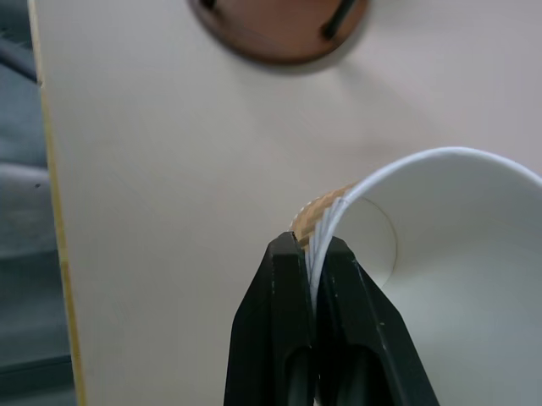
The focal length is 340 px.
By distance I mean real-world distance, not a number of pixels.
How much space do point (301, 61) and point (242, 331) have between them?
164 millimetres

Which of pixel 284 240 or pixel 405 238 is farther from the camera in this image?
pixel 405 238

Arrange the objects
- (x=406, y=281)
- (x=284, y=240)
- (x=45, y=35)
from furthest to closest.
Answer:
1. (x=45, y=35)
2. (x=406, y=281)
3. (x=284, y=240)

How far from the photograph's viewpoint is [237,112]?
183mm

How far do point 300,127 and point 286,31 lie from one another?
0.053 metres

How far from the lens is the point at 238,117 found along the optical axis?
0.599 ft

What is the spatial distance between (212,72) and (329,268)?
0.484 ft

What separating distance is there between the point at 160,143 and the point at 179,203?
33 mm

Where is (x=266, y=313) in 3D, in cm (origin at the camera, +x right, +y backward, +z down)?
(0.0, -6.2, 2.1)

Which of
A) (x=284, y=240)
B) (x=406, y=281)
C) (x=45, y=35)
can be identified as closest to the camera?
(x=284, y=240)

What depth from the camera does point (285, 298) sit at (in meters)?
0.062

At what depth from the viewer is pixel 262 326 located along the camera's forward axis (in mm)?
61

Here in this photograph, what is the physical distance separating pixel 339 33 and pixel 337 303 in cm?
17.3

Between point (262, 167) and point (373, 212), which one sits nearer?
point (373, 212)

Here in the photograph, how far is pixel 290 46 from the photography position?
0.599 feet

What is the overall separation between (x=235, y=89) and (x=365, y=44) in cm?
8.2

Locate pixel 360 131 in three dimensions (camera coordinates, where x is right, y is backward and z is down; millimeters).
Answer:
(54, -192, -42)

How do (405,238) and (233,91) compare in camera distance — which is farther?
(233,91)

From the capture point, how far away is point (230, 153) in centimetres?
18.1

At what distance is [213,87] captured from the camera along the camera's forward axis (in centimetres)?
18.1

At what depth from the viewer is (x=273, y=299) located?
62 mm

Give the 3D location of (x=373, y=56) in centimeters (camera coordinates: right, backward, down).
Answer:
(6.3, -19.5, -8.7)

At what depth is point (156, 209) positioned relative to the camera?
6.89 inches
